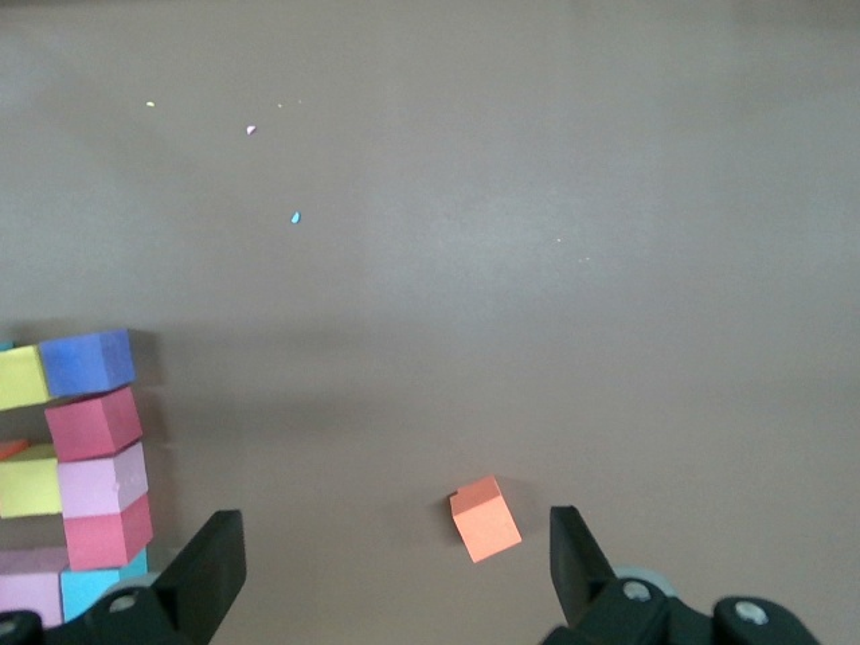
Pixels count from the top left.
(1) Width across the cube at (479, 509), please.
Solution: 5.9 cm.
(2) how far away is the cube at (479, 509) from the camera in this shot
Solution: 57.2 cm.
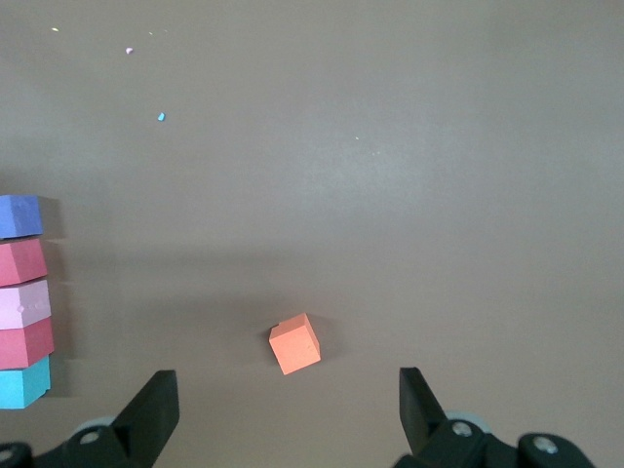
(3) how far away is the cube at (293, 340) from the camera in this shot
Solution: 55.9 cm.
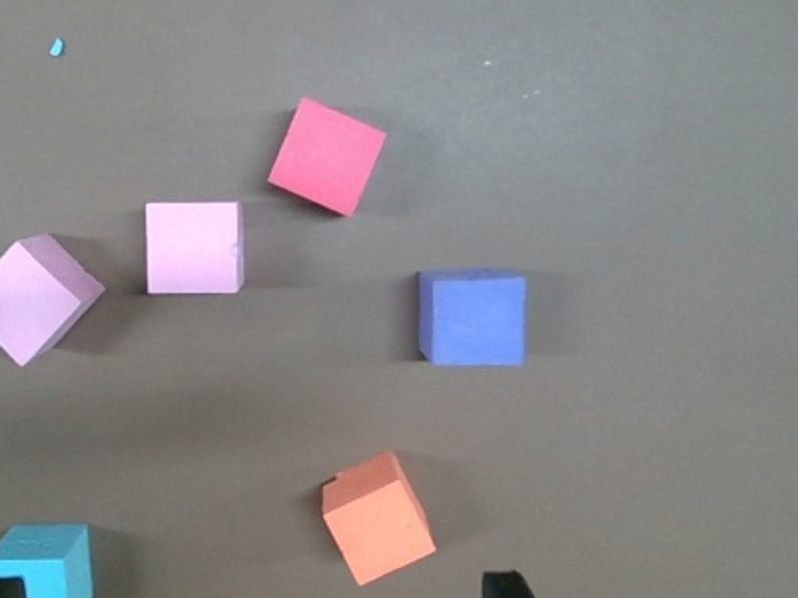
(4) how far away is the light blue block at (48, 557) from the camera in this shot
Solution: 54.7 cm.
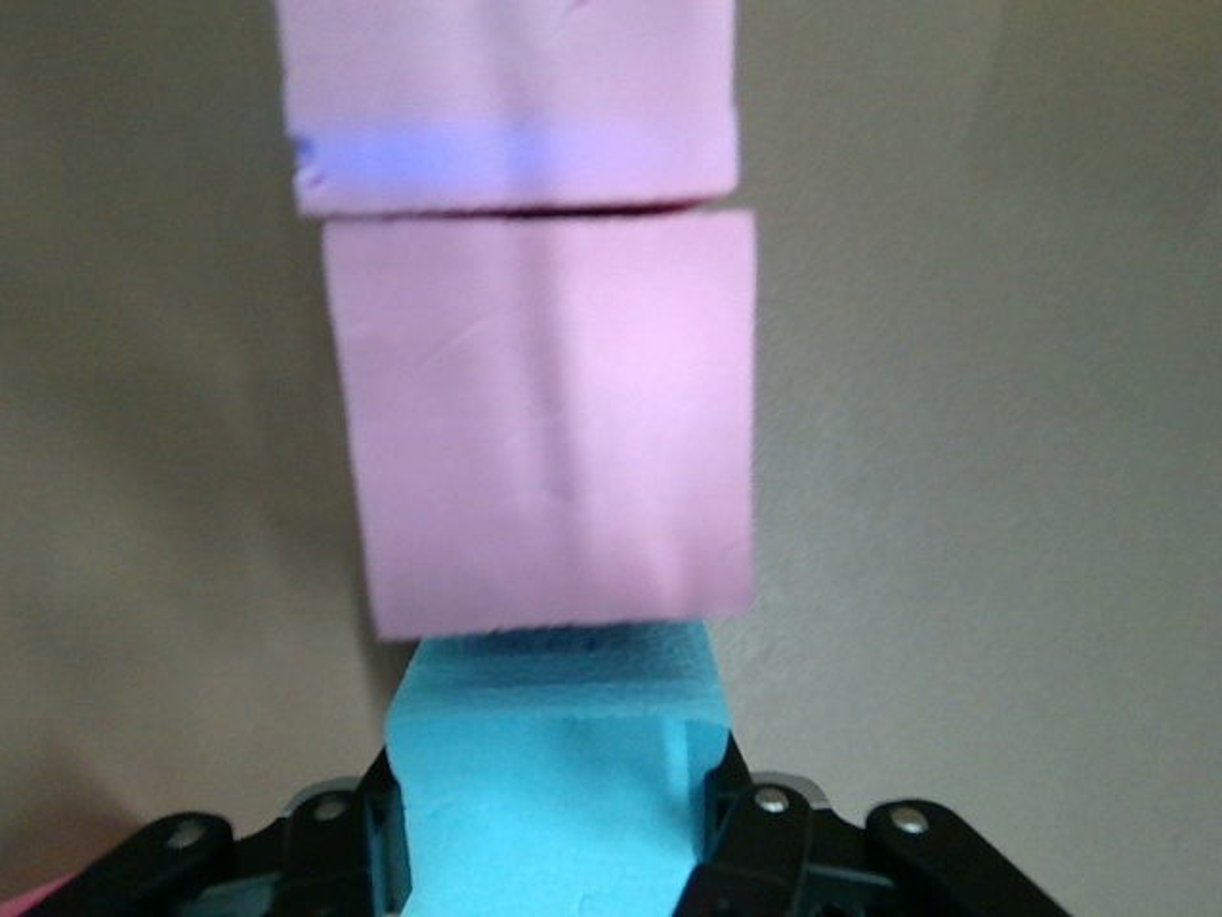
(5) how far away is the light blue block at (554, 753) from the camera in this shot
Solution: 11.7 cm.
